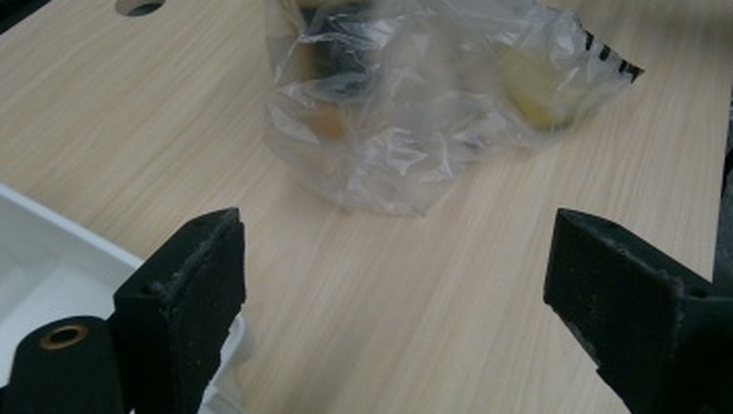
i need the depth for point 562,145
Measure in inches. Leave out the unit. 12.8
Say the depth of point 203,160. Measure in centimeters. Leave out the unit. 32.2
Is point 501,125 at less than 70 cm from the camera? yes
